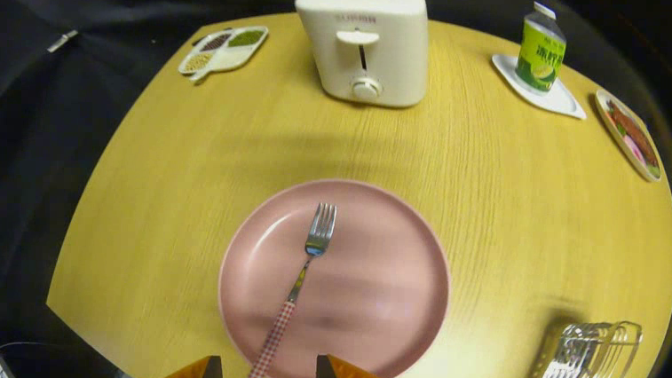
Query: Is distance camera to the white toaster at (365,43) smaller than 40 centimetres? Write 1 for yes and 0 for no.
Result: 1
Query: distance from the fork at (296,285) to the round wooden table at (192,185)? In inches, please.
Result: It's about 7.7 inches.
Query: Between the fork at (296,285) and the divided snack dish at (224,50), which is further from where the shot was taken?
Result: That's the divided snack dish.
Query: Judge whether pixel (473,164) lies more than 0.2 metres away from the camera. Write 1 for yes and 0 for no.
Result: 1
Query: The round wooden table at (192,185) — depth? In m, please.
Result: 0.326 metres from the camera.
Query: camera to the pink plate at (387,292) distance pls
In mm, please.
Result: Depth: 232 millimetres.
